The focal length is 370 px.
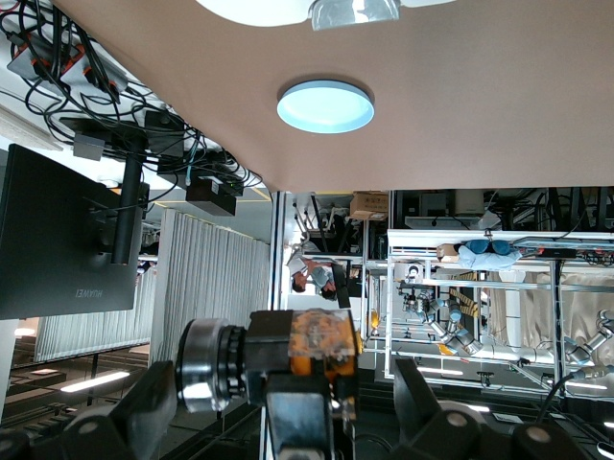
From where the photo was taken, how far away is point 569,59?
1.744 ft

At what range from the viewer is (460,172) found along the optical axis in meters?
1.022

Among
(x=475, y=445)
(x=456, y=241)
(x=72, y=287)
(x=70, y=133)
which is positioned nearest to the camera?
(x=475, y=445)

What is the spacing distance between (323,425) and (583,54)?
59.6cm

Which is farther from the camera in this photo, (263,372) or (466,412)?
(263,372)

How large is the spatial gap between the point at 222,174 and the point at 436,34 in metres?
0.747

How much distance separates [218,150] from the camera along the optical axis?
100.3 cm

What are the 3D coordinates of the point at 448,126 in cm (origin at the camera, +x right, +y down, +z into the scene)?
(28.7, -21.6, 76.2)

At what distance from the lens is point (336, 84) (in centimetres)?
62.2

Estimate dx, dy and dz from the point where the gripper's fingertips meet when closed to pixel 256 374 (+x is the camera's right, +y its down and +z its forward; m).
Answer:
(-0.032, 0.056, 0.136)

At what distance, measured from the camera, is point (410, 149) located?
891 millimetres

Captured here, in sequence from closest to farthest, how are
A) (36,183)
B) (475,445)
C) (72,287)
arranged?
(475,445)
(36,183)
(72,287)

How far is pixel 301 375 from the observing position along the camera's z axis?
0.286 m

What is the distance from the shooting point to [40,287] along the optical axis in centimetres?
72.1

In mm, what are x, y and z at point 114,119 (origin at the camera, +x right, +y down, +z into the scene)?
(-427, -246, 808)

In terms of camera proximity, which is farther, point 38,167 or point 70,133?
point 70,133

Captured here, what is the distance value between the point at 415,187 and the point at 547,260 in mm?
1652

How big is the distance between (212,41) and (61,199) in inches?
19.34

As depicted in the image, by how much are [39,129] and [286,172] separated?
0.641 meters

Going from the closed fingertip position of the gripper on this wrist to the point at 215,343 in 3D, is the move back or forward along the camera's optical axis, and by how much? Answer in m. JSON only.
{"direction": "forward", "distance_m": 0.149}

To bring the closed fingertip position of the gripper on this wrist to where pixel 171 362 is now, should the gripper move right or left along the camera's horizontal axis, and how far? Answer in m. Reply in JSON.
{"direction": "left", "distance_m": 0.046}

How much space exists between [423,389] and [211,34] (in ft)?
1.812

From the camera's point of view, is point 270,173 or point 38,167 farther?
point 270,173

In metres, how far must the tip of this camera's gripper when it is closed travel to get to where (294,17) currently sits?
0.246

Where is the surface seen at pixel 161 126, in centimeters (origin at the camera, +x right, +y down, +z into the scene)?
(-32.7, -23.4, 81.8)

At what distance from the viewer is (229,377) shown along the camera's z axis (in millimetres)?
307

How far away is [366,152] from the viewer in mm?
928
